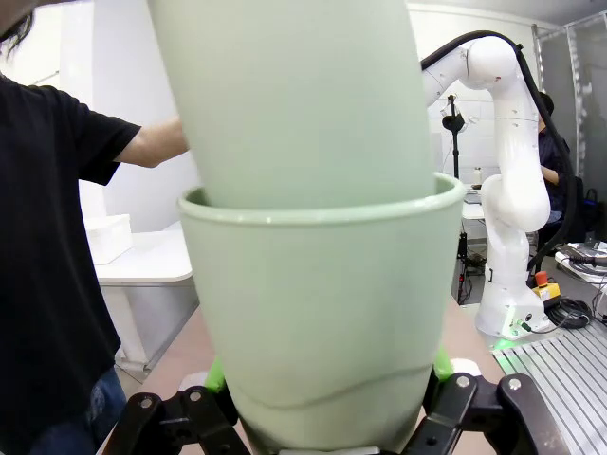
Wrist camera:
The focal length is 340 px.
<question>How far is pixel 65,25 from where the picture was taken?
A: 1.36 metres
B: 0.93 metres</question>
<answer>A</answer>
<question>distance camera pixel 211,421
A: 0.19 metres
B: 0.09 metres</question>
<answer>B</answer>
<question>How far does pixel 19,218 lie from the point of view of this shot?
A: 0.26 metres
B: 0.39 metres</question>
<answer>B</answer>
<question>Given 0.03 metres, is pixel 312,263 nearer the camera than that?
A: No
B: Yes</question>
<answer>A</answer>
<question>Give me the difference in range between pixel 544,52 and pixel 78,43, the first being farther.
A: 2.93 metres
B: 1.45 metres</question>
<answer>B</answer>
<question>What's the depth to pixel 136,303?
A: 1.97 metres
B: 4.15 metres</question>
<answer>A</answer>
